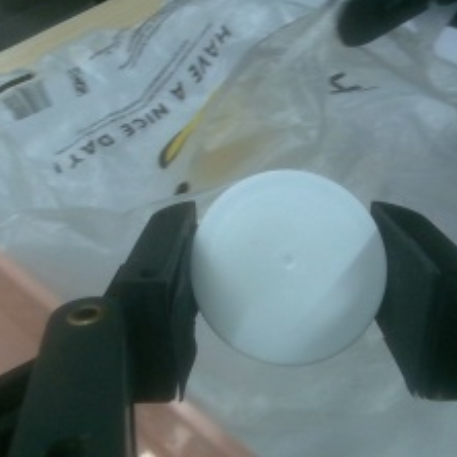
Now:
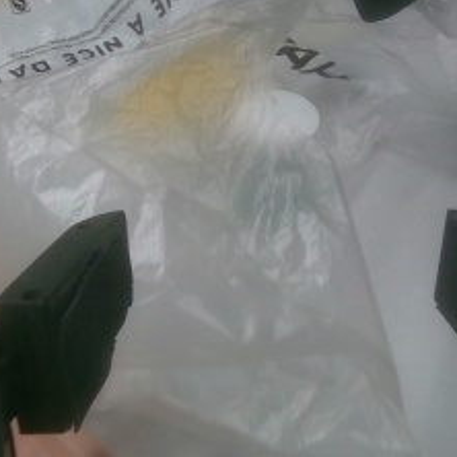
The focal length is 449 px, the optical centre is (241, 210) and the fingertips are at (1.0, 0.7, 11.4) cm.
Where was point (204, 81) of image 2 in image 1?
[245, 127]
